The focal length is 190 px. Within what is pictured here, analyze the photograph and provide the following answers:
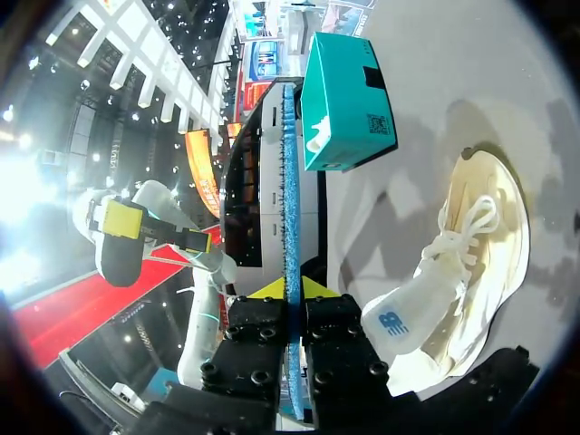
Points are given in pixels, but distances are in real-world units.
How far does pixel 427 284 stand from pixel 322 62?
0.41 meters

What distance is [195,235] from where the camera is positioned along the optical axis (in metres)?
0.20

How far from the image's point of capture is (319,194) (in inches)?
105.96

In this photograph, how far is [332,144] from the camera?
0.35 meters

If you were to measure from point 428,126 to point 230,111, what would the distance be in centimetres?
716.1

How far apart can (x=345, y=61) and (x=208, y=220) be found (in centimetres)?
654.2

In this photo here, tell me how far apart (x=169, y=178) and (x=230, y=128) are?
2705mm

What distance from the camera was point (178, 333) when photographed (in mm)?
4828

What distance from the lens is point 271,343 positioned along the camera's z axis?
2.44 inches

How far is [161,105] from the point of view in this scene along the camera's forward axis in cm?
460.4

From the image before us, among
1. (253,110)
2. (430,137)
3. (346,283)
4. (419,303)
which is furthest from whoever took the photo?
(253,110)

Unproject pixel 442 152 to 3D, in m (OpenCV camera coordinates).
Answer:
(0.212, -0.080, 0.206)

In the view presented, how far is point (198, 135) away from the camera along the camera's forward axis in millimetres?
5569

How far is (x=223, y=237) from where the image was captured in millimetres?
2687

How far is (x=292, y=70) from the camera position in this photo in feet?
16.17

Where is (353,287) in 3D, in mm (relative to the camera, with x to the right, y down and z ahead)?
(201, 265, 586)

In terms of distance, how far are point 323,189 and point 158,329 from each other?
6.53 m

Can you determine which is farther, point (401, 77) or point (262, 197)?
point (262, 197)

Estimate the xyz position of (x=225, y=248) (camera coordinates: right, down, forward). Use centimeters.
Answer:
(-102.7, 59.7, 270.0)

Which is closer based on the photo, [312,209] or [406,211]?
[406,211]

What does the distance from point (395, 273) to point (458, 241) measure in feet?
0.88

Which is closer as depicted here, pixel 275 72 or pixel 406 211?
pixel 406 211

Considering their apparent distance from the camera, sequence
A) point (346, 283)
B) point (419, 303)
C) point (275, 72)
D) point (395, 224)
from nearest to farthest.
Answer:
point (419, 303) → point (395, 224) → point (346, 283) → point (275, 72)
